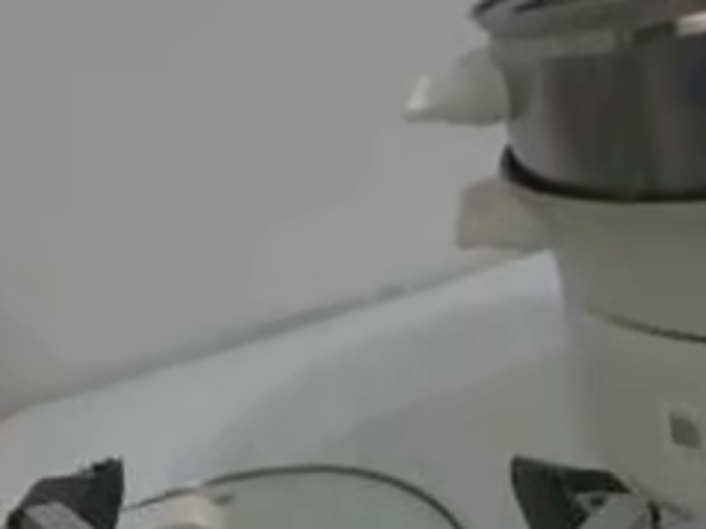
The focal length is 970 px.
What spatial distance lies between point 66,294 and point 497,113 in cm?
47.1

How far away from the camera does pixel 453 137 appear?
747 millimetres

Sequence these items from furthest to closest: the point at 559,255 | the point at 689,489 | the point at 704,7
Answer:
1. the point at 559,255
2. the point at 689,489
3. the point at 704,7

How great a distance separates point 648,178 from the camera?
34.7 cm

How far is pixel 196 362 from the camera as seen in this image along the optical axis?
762 millimetres

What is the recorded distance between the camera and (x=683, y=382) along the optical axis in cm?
37.3

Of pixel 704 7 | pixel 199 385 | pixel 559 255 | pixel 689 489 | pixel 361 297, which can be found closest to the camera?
pixel 704 7

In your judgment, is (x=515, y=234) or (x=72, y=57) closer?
(x=515, y=234)

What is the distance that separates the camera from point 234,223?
0.76 metres

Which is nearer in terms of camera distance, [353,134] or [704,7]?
[704,7]

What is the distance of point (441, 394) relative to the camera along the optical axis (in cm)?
59.0

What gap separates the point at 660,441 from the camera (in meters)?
0.39

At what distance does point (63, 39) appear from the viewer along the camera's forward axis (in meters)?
0.71

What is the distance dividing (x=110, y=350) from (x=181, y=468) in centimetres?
22.0

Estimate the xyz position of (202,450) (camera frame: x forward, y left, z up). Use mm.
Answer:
(608, 96, -117)

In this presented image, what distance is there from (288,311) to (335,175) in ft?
0.38

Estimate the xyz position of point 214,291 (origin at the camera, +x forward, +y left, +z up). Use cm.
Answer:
(77.5, 11.3, -2.1)

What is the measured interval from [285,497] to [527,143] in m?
0.24

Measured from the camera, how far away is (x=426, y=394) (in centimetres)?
59.6

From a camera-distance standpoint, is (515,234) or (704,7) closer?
(704,7)

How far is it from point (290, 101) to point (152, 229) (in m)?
0.15

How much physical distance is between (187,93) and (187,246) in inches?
4.77

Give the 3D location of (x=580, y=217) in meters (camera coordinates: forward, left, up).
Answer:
(0.378, -0.085, 0.018)
